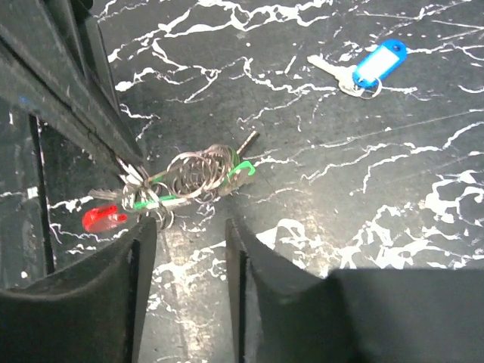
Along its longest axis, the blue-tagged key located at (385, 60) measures 2.0 inches.
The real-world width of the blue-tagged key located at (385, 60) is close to 0.8 inches.
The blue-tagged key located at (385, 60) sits 10.2 inches from the camera.
